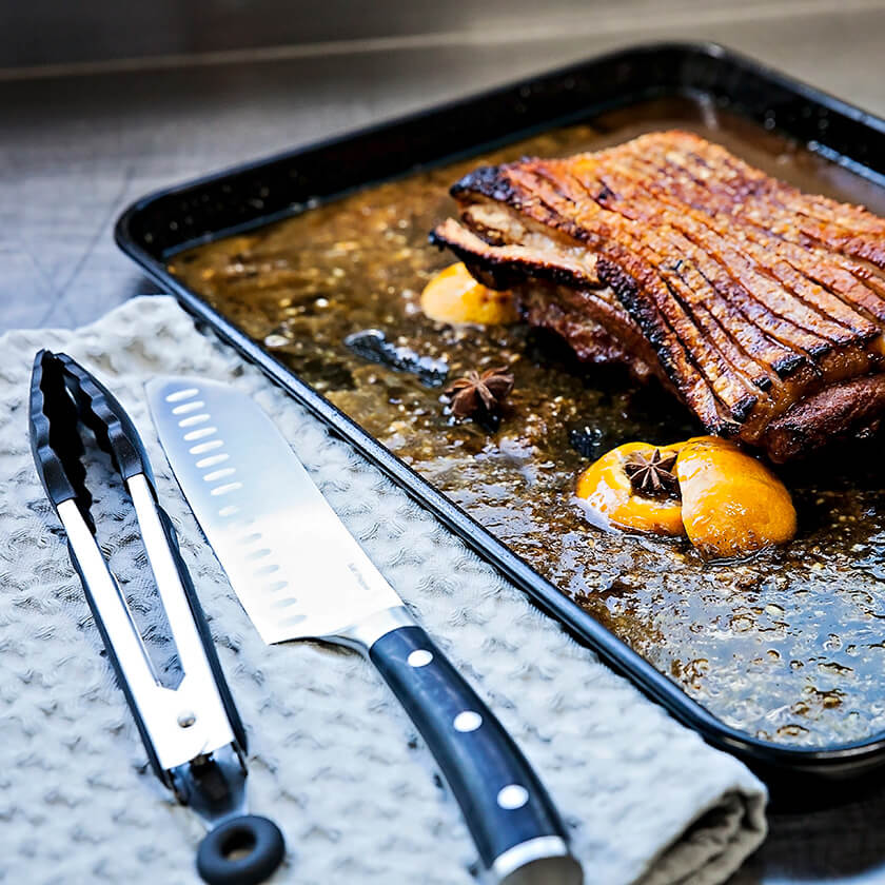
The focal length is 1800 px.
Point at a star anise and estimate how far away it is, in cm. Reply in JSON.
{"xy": [479, 392], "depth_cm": 78.8}
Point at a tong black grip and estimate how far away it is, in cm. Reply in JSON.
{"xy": [56, 434], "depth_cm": 73.0}
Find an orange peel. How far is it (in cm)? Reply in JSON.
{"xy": [466, 299], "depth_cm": 86.2}
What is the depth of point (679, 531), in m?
0.724
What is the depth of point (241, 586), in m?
0.681
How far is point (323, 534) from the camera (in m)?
0.696
